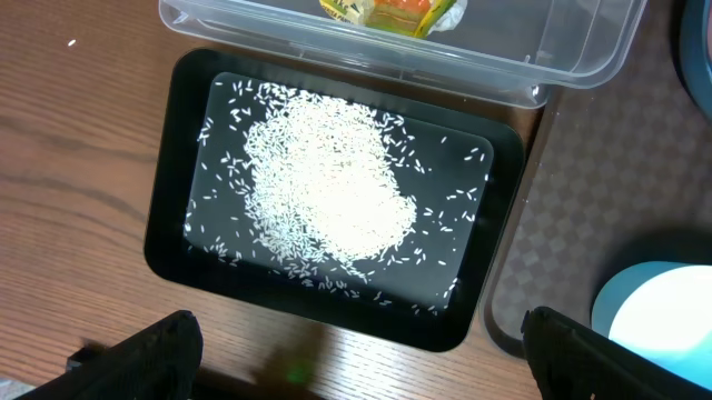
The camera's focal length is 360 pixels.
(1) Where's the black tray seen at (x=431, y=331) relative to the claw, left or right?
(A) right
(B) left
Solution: A
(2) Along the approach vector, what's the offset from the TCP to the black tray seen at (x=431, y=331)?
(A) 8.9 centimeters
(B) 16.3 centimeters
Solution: B
